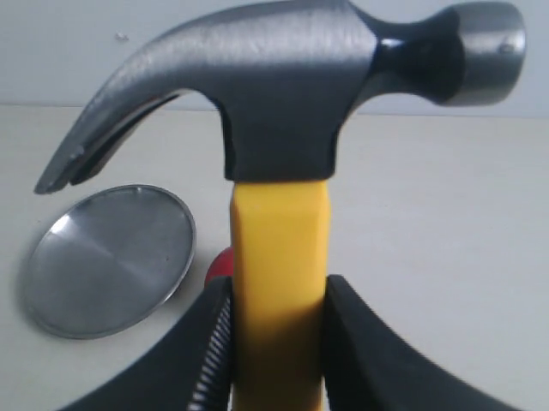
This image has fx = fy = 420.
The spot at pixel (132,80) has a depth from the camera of 8.5 cm.
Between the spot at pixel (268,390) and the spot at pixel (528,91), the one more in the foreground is the spot at pixel (268,390).
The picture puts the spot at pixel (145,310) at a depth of 46.6 cm.
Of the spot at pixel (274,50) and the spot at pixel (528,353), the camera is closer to the spot at pixel (274,50).
